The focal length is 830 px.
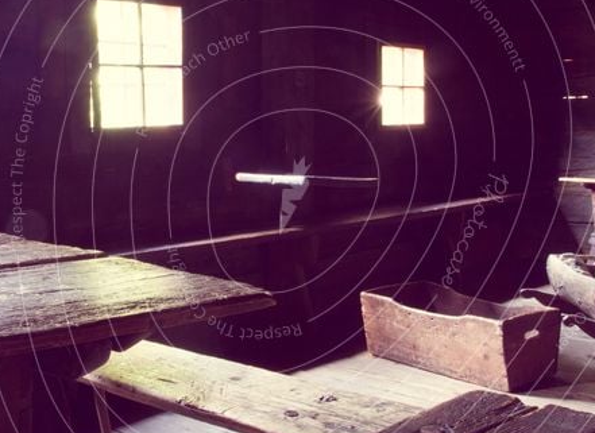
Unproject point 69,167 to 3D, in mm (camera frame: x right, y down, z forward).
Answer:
(-1151, -244, 4175)

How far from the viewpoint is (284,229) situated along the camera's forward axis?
4976 mm

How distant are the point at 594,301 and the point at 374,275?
7.01ft

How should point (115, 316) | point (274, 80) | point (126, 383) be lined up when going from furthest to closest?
1. point (274, 80)
2. point (126, 383)
3. point (115, 316)

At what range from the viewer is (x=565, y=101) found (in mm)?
7569

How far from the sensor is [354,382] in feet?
14.3

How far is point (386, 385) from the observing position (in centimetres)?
426

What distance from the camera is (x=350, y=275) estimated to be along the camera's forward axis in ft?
20.6

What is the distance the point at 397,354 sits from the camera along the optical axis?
15.1 feet

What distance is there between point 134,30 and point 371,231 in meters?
2.69

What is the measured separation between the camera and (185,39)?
15.7 ft

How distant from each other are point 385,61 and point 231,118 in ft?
6.32

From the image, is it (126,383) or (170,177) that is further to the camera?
(170,177)

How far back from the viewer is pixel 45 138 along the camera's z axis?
13.3 ft

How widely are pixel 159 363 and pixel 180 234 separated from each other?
2318mm

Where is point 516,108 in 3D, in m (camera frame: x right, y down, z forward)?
(2.05, -1.01, 7.79)

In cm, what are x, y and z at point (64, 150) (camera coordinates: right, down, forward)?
(-117, -33, 414)

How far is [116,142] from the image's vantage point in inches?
174

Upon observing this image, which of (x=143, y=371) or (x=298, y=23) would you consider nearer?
(x=143, y=371)

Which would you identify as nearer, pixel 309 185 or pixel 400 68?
pixel 309 185

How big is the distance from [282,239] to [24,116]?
1722 mm

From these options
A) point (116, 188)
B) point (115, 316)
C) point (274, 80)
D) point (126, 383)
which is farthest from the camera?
point (274, 80)

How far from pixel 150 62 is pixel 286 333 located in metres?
1.94
